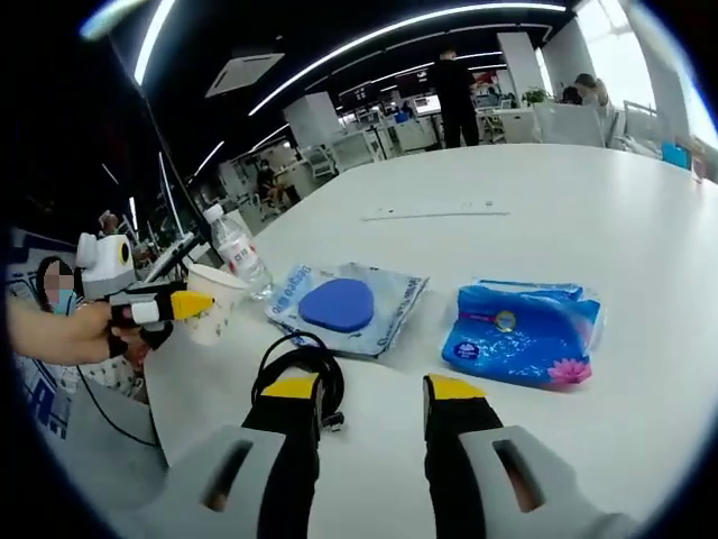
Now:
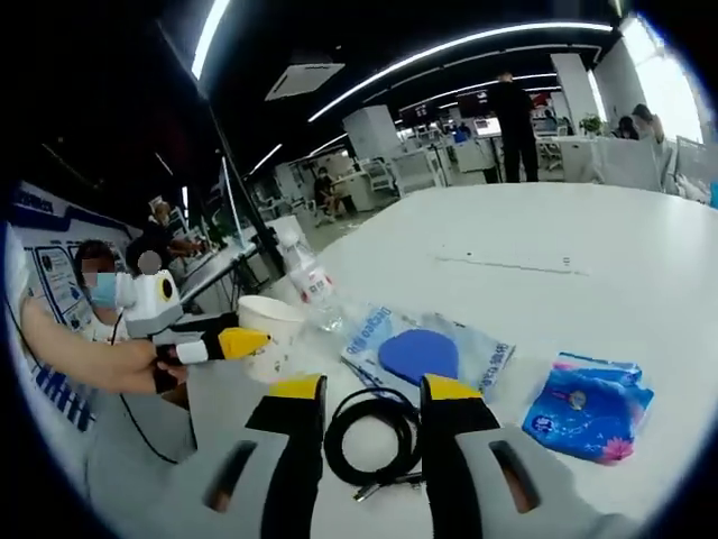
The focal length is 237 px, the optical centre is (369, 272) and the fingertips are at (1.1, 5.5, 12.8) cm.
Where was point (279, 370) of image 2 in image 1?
[220, 334]
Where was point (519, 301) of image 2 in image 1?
[437, 242]
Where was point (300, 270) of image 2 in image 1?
[226, 242]
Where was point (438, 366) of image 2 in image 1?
[353, 310]
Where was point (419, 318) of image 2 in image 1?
[336, 270]
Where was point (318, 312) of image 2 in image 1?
[249, 282]
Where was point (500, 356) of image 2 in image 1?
[413, 289]
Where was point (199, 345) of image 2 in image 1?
[151, 305]
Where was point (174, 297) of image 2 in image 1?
[130, 263]
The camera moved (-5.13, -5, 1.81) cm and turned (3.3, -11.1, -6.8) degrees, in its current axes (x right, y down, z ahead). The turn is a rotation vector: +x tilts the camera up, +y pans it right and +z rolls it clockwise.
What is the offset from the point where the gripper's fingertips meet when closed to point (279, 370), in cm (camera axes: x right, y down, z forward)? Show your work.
Same point in image 1: (220, 334)
Lens distortion: too large to triangulate
Estimated depth ≈ 22.4 cm
Right of the camera ≈ -9.5 cm
Down from the camera ≈ 10.3 cm
Offset = (right, down, depth) − fingertips = (-9.5, 10.3, 22.4) − (1.1, 5.5, 12.8) = (-10.6, 4.8, 9.6) cm
Would closing now pinch that exact spot? no
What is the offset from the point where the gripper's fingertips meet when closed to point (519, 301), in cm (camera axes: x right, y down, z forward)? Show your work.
Same point in image 1: (437, 242)
Lens distortion: too large to triangulate
Estimated depth ≈ 28.8 cm
Right of the camera ≈ 21.6 cm
Down from the camera ≈ 4.1 cm
Offset = (right, down, depth) − fingertips = (21.6, 4.1, 28.8) − (1.1, 5.5, 12.8) = (20.5, -1.4, 16.0) cm
Would closing now pinch that exact spot? no
